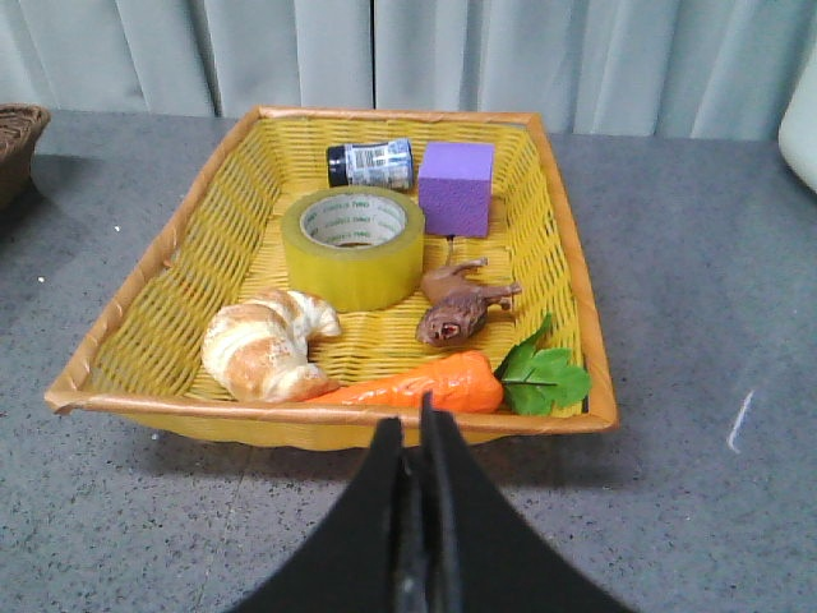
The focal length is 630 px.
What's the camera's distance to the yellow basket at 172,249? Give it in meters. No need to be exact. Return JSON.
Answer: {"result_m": 0.45}
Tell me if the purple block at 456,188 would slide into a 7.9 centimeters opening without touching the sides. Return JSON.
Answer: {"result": true}
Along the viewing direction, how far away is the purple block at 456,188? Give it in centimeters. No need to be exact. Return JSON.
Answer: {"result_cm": 52}
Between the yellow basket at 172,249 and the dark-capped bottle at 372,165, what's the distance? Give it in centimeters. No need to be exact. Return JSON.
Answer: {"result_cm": 20}
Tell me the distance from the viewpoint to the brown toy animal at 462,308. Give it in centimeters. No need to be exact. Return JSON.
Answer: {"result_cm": 42}
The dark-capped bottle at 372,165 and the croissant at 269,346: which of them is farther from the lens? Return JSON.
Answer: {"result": "dark-capped bottle"}
